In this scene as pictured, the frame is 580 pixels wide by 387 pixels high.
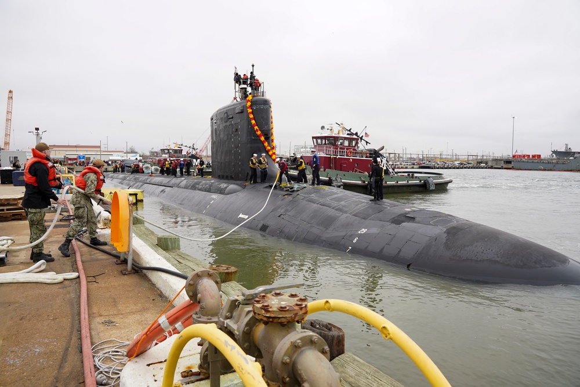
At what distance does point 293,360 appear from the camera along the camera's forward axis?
193 centimetres

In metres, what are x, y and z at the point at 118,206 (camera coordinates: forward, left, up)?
(5.90, 2.67, -0.21)

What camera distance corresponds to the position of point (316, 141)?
37938mm

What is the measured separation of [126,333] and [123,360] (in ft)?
1.91

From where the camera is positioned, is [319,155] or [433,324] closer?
[433,324]

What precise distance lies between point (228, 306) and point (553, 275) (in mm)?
6808

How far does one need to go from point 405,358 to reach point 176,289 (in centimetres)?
301

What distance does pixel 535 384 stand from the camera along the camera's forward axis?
4371mm

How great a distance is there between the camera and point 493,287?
695 centimetres

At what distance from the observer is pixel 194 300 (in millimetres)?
3006

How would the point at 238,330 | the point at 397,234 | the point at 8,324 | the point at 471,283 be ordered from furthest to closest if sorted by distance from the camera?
the point at 397,234
the point at 471,283
the point at 8,324
the point at 238,330

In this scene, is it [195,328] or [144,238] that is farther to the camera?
[144,238]

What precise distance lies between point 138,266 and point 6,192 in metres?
15.9

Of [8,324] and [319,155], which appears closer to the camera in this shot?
[8,324]

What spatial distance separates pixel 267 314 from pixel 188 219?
13.9 meters

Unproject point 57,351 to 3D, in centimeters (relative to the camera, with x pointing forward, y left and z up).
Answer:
(347, 212, -144)

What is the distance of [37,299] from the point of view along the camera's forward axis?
4.69 meters

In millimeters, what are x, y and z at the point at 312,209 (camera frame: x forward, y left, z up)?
(10992, -662, -469)

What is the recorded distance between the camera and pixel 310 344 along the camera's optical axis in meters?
1.98

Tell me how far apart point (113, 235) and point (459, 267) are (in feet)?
20.7

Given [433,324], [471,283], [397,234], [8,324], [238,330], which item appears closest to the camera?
[238,330]

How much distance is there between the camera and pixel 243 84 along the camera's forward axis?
1589 cm

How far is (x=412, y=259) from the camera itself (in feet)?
26.2
